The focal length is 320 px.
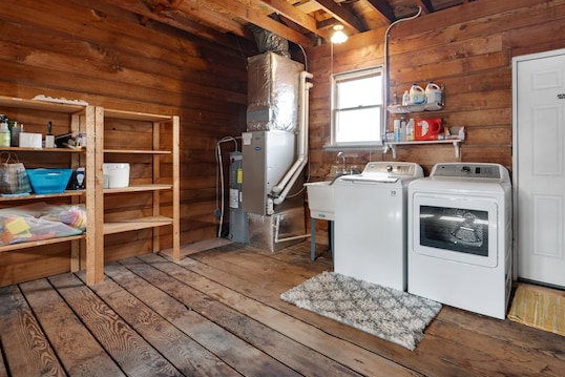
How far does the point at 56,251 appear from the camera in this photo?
121 inches

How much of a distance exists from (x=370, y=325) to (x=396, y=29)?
2.93m

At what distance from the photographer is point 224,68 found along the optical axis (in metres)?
4.23

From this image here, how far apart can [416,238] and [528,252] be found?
42.9 inches

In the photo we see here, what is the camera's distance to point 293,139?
3.97 meters

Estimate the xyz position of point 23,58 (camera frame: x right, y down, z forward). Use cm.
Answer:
(-215, -109, 280)

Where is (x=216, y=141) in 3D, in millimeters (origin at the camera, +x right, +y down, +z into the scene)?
(-840, -619, 4225)

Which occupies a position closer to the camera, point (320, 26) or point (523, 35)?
point (523, 35)

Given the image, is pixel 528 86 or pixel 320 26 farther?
pixel 320 26

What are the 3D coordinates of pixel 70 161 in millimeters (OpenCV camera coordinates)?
(-1936, -256, 3083)

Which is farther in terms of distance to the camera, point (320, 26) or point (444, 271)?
point (320, 26)

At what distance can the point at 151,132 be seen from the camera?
12.0ft

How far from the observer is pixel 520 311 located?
219 centimetres

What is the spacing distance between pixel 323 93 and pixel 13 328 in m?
3.54

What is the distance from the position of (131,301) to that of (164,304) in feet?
0.85

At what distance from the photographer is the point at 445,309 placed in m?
2.29

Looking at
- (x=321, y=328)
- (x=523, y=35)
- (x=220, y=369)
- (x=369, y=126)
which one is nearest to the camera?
(x=220, y=369)

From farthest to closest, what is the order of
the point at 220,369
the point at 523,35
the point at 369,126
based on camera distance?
the point at 369,126, the point at 523,35, the point at 220,369

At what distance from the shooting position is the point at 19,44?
2.77 metres

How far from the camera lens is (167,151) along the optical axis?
3303 mm

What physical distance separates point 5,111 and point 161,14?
1.65 m

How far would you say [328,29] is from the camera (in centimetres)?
367

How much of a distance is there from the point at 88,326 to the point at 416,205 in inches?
96.0
